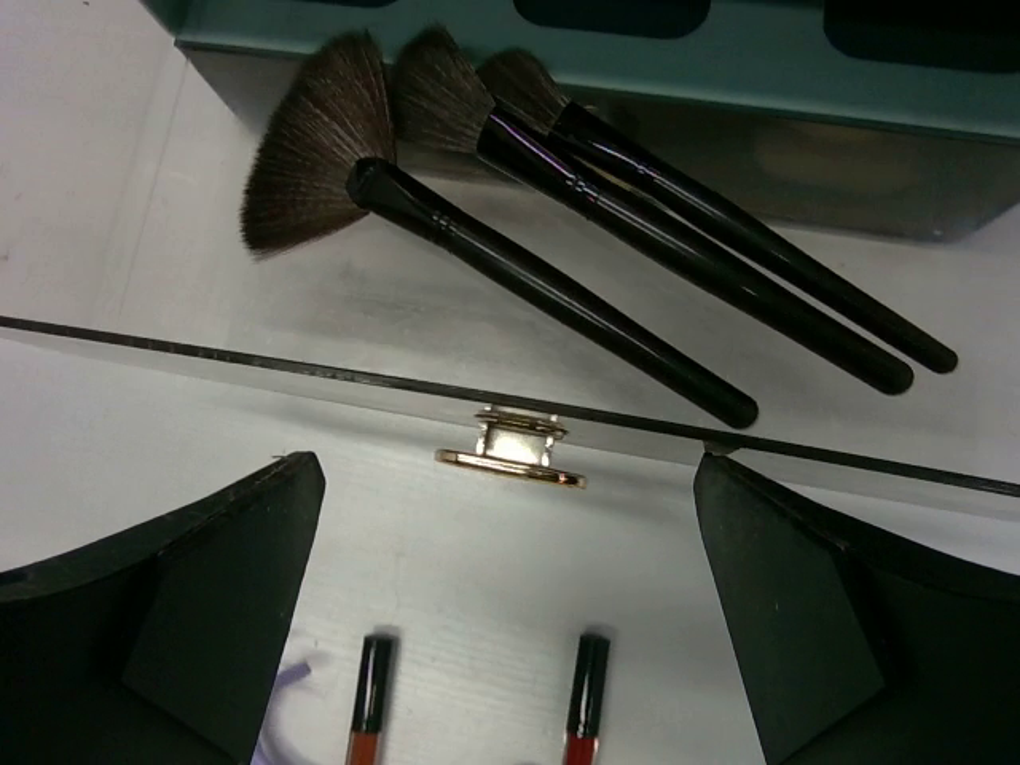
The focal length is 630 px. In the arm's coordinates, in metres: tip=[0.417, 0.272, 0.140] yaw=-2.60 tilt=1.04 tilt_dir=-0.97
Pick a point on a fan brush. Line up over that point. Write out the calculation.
Fan brush: pixel (319, 152)
Where the gripper would land: (538, 481)
Offset right in the picture ≈ -0.066 m
Offset up in the picture ≈ 0.106 m
Picture right, in the arm's axes = (cos(yaw), sin(yaw)) = (cos(-2.60), sin(-2.60)) = (-0.857, -0.516)
Picture up, in the arm's axes = (-sin(yaw), cos(yaw)) = (0.516, -0.857)
Move = offset right × picture right + offset up × picture up = -0.066 × (-0.857, -0.516) + 0.106 × (0.516, -0.857) = (0.111, -0.057) m
Target = tip + move = (0.417, 0.272) + (0.111, -0.057) = (0.528, 0.215) m
Distance to move = √(0.111² + (-0.057)²) = 0.125 m
Lined up before moving (within 0.02 m)? 0.125 ≥ 0.02, so no
